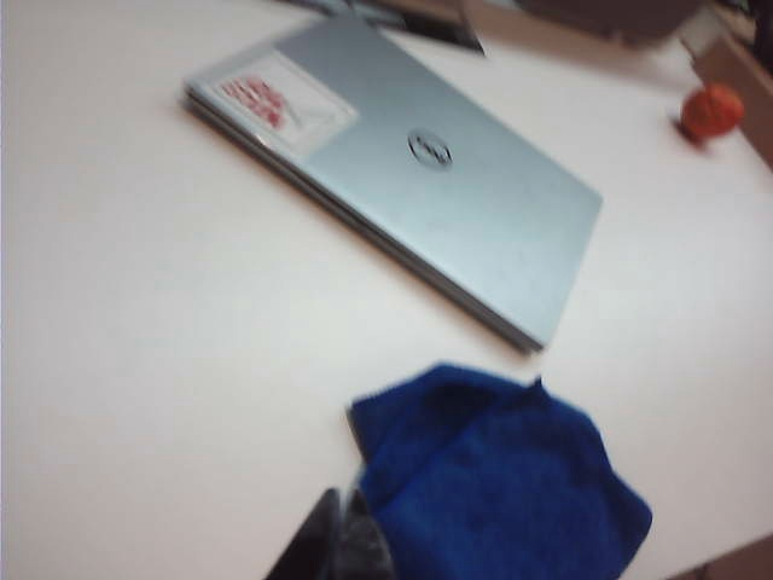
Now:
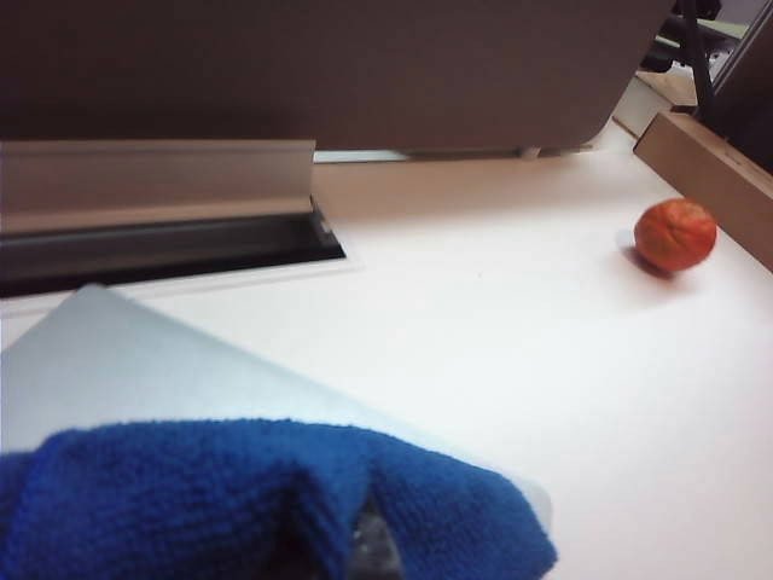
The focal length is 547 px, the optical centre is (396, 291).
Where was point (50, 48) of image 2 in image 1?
out of view
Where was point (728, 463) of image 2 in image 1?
[711, 246]
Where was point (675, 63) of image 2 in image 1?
[742, 12]
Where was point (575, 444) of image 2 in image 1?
[619, 201]
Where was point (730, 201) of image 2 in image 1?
[757, 114]
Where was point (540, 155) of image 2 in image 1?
[622, 42]
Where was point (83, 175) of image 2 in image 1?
out of view
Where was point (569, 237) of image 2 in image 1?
[634, 99]
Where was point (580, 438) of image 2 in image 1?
[622, 199]
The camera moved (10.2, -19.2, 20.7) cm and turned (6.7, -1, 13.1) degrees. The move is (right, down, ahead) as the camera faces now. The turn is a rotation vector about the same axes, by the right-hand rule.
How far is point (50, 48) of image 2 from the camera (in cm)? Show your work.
In image 1: out of view, so can't triangulate
Depth by eye ≈ 37.3 cm
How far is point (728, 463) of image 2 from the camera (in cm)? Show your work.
In image 1: (711, 246)
Lens distortion: small
Without the rotation = (711, 246) rotated by (-6.7, 1, -13.1) degrees = (709, 238)
Parallax in y = 238 − 463 = -225 px
Pixels from centre = 238 − 291 = -53 px
Depth = (focal length × move down − pixels from centre × move ahead) / parallax = (547 × (-19.2) − (-53) × 20.7) / (-225) = (-10502.4 − (-1097.1)) / (-225) = -9405.3 / (-225) = 41.8 cm
